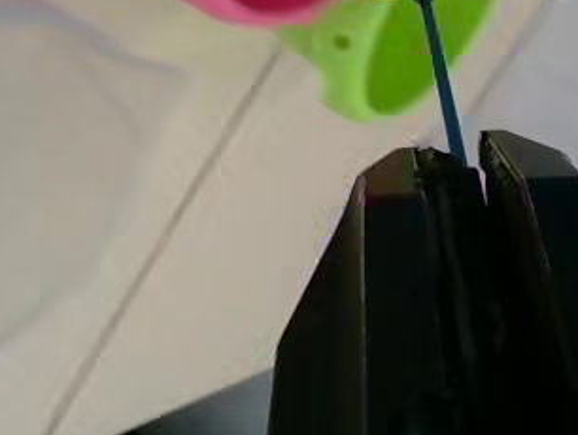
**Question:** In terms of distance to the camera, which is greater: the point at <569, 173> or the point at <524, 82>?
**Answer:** point at <524, 82>

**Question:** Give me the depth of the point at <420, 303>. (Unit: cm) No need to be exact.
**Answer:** 6

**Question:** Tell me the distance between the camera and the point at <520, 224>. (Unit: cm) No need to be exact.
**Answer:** 7

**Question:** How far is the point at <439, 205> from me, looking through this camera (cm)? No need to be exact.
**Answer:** 8

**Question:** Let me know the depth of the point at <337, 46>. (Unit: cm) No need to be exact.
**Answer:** 29

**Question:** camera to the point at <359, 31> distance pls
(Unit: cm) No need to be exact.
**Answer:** 28

